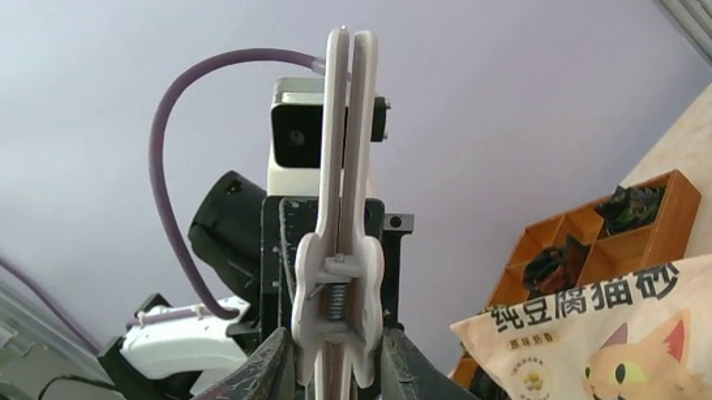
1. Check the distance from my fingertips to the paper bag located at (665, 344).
28.0 centimetres.
